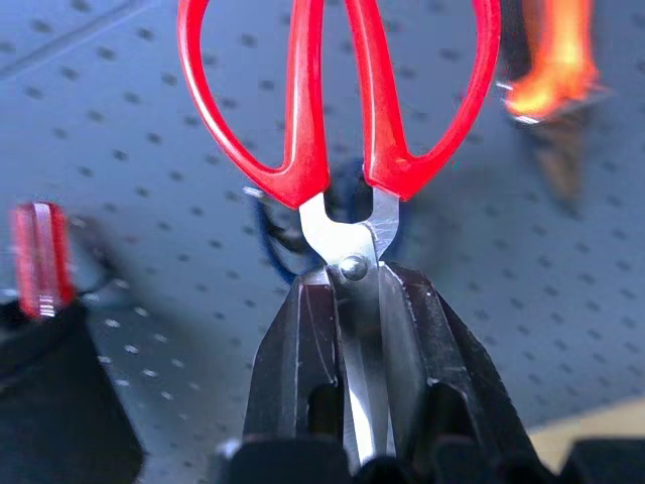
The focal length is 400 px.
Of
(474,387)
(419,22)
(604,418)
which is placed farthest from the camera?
(604,418)

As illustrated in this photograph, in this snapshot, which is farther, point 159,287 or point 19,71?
point 159,287

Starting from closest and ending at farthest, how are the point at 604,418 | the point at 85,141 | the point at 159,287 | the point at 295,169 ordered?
the point at 295,169 → the point at 85,141 → the point at 159,287 → the point at 604,418

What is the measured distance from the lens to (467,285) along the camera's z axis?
0.264 meters

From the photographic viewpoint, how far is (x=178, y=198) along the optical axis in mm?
240

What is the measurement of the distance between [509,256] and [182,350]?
0.773 feet

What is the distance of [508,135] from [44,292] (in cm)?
27.6

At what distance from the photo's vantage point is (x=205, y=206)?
241 millimetres

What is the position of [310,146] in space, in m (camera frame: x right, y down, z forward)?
(-0.003, -0.024, 0.098)

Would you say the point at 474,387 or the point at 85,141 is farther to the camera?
the point at 85,141

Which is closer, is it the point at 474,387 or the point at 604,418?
the point at 474,387

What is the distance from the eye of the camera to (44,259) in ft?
0.730

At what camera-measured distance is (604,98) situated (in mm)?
212

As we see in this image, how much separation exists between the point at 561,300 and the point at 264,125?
229mm

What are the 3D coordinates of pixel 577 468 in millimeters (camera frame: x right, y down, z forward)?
(31, 27, 48)

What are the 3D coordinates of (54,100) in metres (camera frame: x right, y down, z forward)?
(-0.149, -0.081, 0.219)

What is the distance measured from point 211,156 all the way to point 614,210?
24.6 centimetres

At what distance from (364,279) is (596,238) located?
22.3 centimetres

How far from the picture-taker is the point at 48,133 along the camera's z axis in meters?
0.226

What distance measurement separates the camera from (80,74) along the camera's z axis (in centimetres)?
21.3

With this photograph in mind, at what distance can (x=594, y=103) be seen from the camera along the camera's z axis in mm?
213

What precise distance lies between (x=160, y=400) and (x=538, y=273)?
11.61 inches

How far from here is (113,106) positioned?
0.219 m
